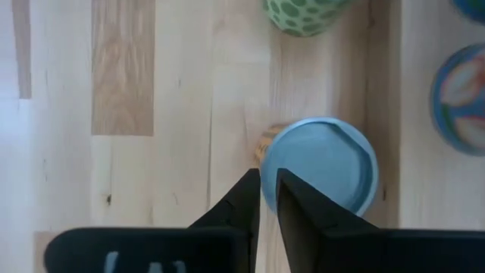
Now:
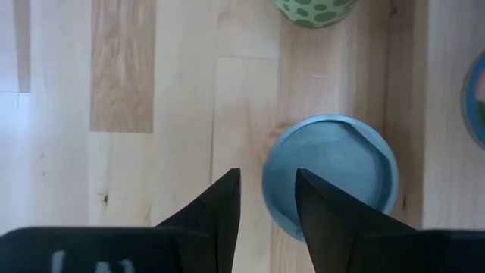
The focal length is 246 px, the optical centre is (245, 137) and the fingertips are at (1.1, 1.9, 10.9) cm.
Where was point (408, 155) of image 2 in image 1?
[386, 150]
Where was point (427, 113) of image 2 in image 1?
[402, 113]
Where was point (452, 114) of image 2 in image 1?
[422, 115]
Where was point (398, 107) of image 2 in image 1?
[377, 107]
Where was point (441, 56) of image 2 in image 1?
[412, 63]
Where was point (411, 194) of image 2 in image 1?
[390, 187]
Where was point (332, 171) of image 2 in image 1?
[321, 167]
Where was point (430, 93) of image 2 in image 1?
[404, 96]
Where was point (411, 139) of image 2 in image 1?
[389, 136]
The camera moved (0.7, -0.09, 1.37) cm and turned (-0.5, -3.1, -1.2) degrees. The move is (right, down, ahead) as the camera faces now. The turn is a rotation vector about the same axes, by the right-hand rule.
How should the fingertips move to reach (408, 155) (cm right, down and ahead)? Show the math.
Same point in image 1: (386, 150)
Lens distortion: small
Corrected for the turn = (386, 150) rotated by (0.5, 3.1, 1.2) degrees = (404, 151)
Shift in x = 404 − 408 = -4 px, too small to triangulate
Depth by eye ≈ 14.3 cm
Right of the camera = (x − centre x) × depth ÷ focal length = (408 − 245) × 14.3 ÷ 246 = 9.5 cm
Down from the camera = (y − centre y) × depth ÷ focal length = (155 − 137) × 14.3 ÷ 246 = 1.0 cm
Offset = (right, down, depth) − fingertips = (9.5, 1.0, 14.3) − (1.1, 1.9, 10.9) = (8.4, -0.9, 3.4) cm
Between the fingers? no
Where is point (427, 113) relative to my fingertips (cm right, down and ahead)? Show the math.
Same point in image 1: (402, 113)
Lens distortion: small
Corrected for the turn = (402, 113) rotated by (0.5, 3.1, 1.2) degrees = (422, 113)
Shift in x = 422 − 427 = -5 px, too small to triangulate
Depth by eye ≈ 12.6 cm
Right of the camera ≈ 9.5 cm
Down from the camera ≈ -1.3 cm
Offset = (right, down, depth) − fingertips = (9.5, -1.3, 12.6) − (1.1, 1.9, 10.9) = (8.4, -3.2, 1.7) cm
Between the fingers? no
